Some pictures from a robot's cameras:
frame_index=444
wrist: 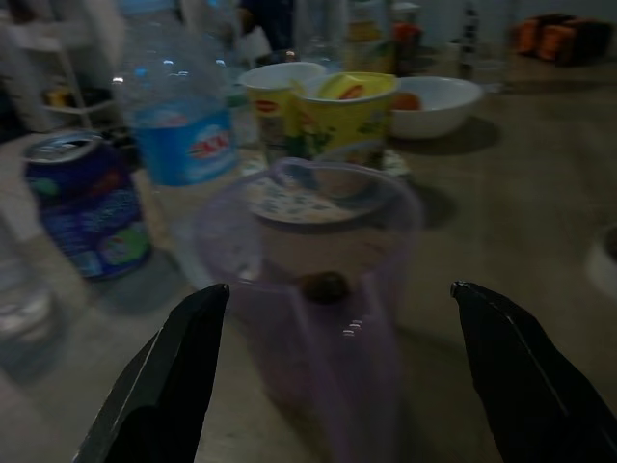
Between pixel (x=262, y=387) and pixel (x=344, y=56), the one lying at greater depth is pixel (x=344, y=56).
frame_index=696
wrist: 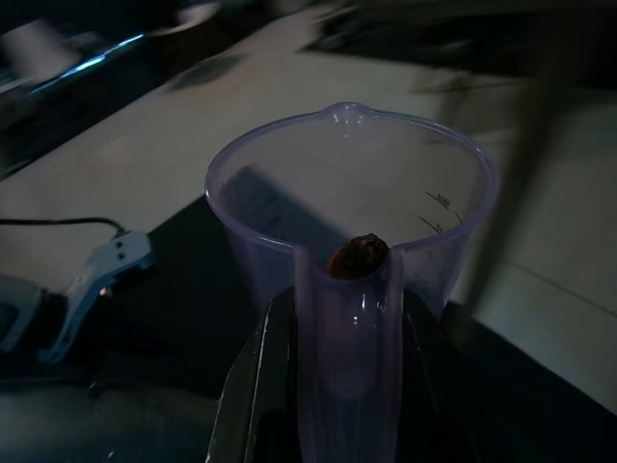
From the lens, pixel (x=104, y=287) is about 13.0 inches away.
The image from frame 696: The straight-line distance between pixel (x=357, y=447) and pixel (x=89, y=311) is 12.7 inches.
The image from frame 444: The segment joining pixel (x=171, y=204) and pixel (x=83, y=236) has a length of 4.0 inches.
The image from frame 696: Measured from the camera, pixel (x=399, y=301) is 3.3 inches away.
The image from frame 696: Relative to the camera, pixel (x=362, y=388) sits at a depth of 3.3 inches.
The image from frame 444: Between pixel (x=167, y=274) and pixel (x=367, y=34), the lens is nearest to pixel (x=167, y=274).
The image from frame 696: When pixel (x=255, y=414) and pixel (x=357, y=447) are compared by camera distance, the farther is pixel (x=357, y=447).
